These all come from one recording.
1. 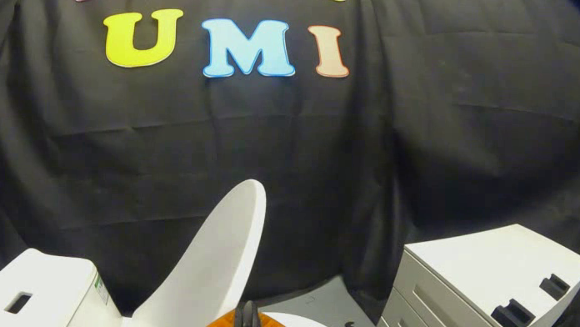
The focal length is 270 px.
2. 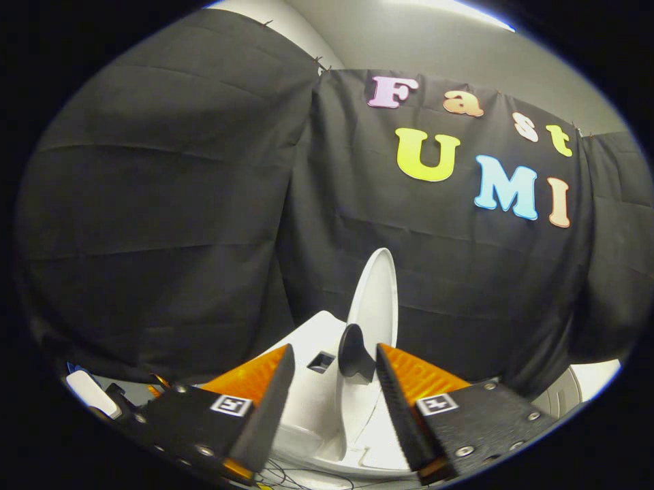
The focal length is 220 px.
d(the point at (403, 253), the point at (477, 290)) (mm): 420
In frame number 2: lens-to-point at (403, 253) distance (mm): 959
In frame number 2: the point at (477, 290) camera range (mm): 850
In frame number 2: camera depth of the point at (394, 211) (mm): 975
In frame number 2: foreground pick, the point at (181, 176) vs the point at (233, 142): point at (181, 176)
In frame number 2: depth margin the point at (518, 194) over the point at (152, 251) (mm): 255
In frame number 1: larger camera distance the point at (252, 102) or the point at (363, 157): point at (363, 157)
